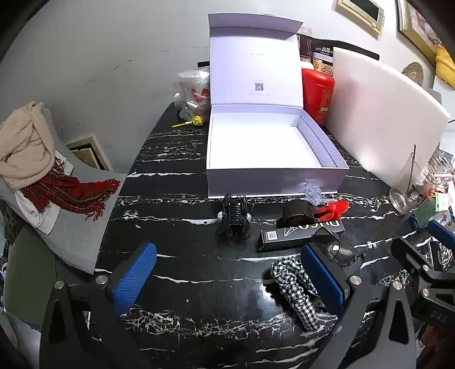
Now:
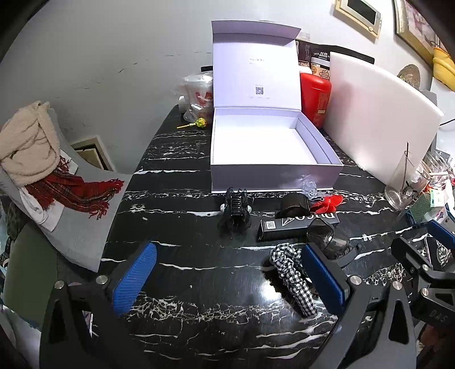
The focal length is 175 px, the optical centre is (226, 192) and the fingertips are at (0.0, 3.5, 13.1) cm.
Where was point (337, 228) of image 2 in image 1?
[342, 236]
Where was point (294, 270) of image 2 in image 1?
[297, 286]
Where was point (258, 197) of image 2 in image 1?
[259, 203]
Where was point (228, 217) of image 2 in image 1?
[226, 226]
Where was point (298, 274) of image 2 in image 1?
[300, 290]
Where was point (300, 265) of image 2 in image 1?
[303, 280]
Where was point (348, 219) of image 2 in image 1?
[353, 224]
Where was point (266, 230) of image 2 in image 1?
[267, 242]
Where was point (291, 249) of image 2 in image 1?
[294, 262]
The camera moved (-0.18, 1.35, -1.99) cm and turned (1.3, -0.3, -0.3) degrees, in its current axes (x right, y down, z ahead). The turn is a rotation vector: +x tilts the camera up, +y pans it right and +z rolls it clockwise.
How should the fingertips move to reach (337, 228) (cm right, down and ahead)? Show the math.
Match in image 1: (342, 236)
Lens distortion: too large to triangulate
Estimated depth ≈ 23.1 cm
Right of the camera ≈ 17.5 cm
Down from the camera ≈ 5.8 cm
From the fingertips = (right, down, depth) - fingertips = (17.5, 5.8, 23.1) - (0.0, 3.5, 13.1) = (17.5, 2.3, 10.0) cm
Would closing now pinch that exact spot? no
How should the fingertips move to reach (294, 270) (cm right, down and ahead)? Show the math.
Match in image 1: (297, 286)
Lens distortion: too large to triangulate
Estimated depth ≈ 16.3 cm
Right of the camera ≈ 7.2 cm
Down from the camera ≈ 8.4 cm
From the fingertips = (right, down, depth) - fingertips = (7.2, 8.4, 16.3) - (0.0, 3.5, 13.1) = (7.2, 4.9, 3.2) cm
Would closing now pinch that exact spot? no
